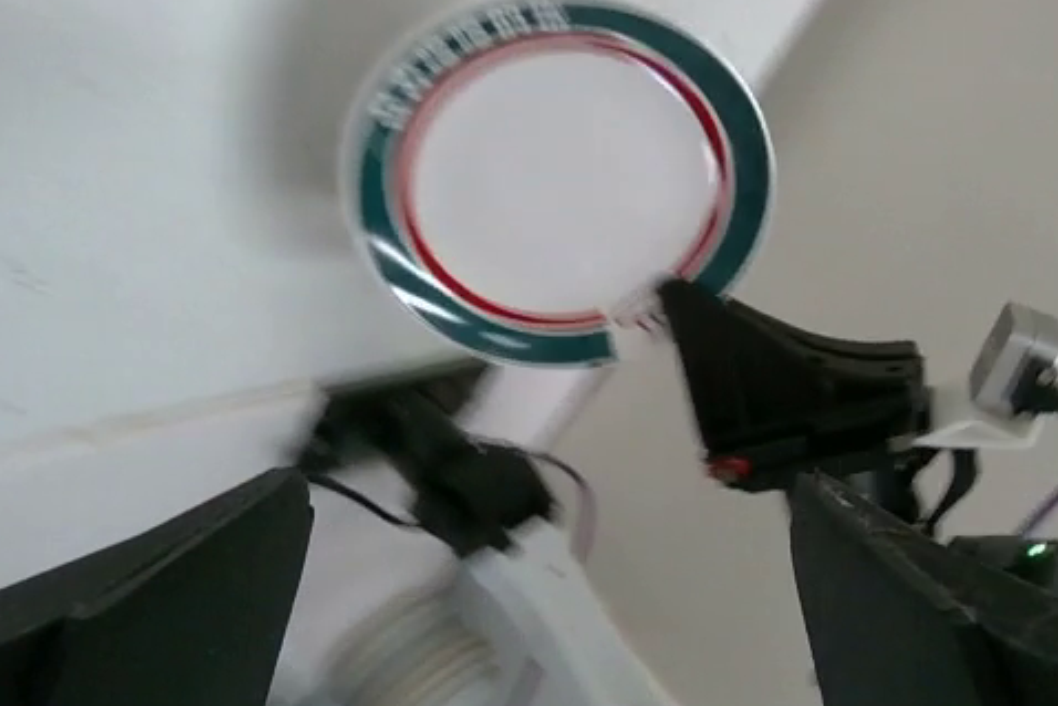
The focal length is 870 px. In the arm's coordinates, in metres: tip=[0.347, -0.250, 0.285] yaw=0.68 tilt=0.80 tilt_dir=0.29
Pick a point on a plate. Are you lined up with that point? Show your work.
Plate: at (552, 153)
Where the gripper would land if it went straight down: above the picture
Gap right in the picture: about 0.127 m
Gap up in the picture: about -0.152 m
Picture right, in the arm's axes = (cos(yaw), sin(yaw)) = (cos(0.68), sin(0.68)) = (0.778, 0.629)
Picture up, in the arm's axes = (-sin(yaw), cos(yaw)) = (-0.629, 0.778)
Move = gap right * picture right + gap up * picture up = 0.127 * (0.778, 0.629) + (-0.152) * (-0.629, 0.778) = (0.194, -0.038) m
Goal = tip + move = (0.347, -0.250) + (0.194, -0.038) = (0.541, -0.288) m
Distance to move = sqrt(0.194^2 + (-0.038)^2) = 0.198 m
Lined up (within 0.02 m)? 0.198 >= 0.02, so no
